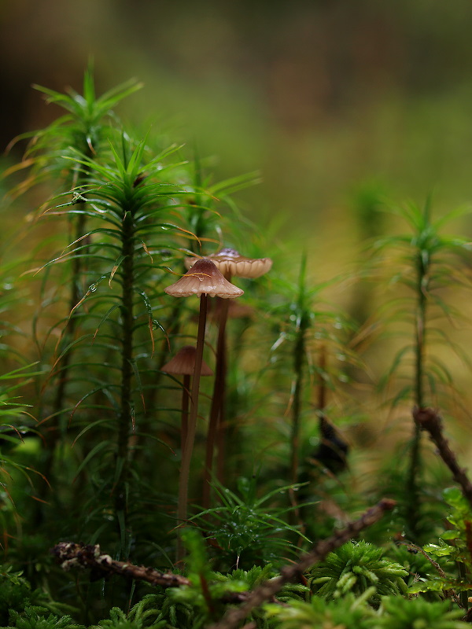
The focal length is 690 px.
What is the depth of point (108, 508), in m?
0.123
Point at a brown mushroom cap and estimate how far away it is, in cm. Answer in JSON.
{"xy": [236, 263], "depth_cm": 12.1}
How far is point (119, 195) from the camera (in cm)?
11.8
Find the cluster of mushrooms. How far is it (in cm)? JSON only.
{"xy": [193, 362], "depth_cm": 12.0}
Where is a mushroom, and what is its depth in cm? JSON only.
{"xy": [183, 288], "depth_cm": 10.8}
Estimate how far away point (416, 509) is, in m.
0.145
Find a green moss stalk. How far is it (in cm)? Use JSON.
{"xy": [127, 359], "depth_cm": 12.3}
